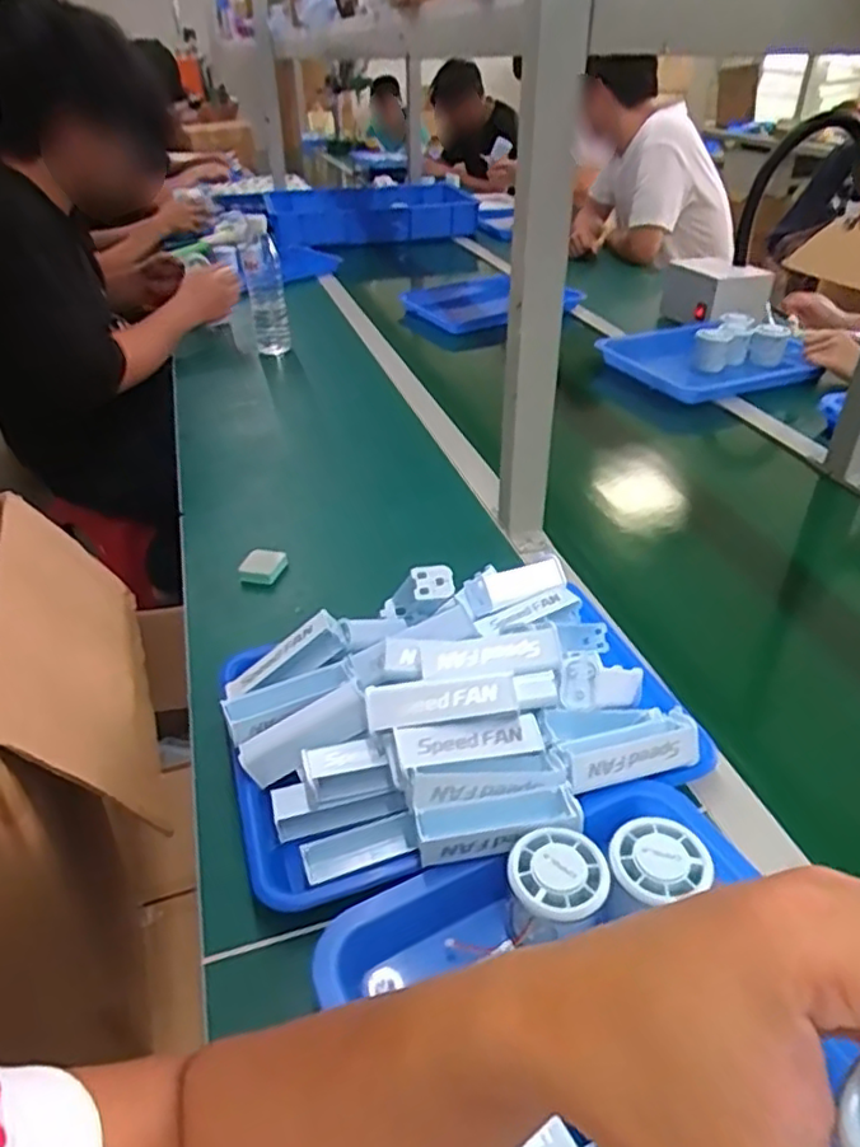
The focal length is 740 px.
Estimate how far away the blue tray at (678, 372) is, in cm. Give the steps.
Endpoints: (604, 363), (799, 339)
Actual size ≈ 32.6 cm
Size in pixels = √((799 - 604)² + (363 - 339)²) = 196 px
Distance = focal length × actual size / size in pixels = 740 × 32.6 / 196 = 123.1 cm
